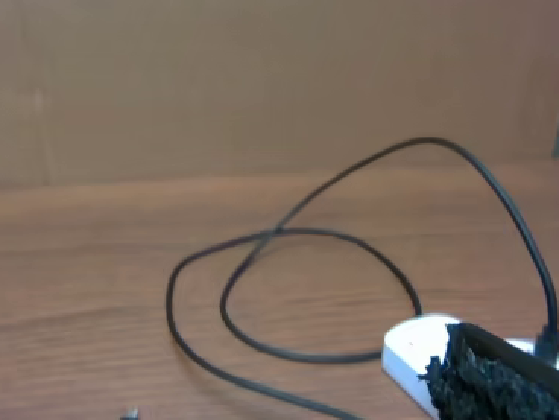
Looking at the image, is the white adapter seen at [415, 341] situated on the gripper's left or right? right
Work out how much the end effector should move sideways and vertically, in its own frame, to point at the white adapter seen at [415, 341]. 13.8 centimeters to the right and 17.2 centimeters down
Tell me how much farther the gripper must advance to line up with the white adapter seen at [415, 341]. 17.9 centimeters
